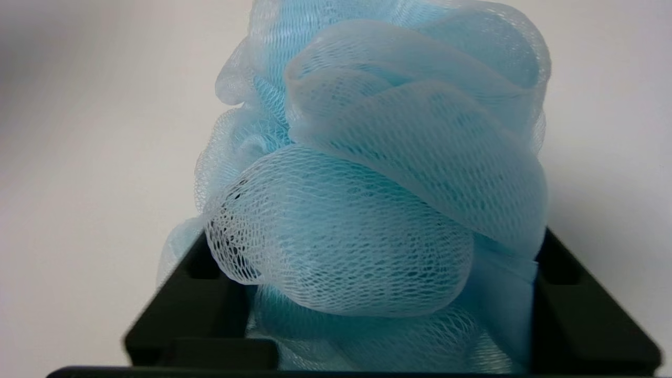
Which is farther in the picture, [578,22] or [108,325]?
[578,22]

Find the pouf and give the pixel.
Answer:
[377,173]

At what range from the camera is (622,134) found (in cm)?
19.3

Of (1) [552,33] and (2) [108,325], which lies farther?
(1) [552,33]

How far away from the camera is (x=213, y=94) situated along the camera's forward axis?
0.651 ft

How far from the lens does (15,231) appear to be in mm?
168

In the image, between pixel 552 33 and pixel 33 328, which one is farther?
pixel 552 33

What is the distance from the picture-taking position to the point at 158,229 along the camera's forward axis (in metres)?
0.173

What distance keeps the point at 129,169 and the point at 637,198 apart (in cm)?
27.1

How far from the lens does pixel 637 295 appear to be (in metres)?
0.164

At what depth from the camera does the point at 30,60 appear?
0.202m

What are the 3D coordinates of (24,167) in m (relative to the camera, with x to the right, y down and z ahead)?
(-0.166, -0.014, 0.180)

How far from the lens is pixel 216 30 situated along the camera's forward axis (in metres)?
0.214

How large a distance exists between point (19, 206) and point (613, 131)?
32.3cm

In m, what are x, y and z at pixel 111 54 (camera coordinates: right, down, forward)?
(-0.138, -0.084, 0.205)

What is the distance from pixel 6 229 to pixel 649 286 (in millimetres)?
317

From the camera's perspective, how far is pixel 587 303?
0.250 feet

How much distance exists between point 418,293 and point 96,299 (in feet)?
0.524
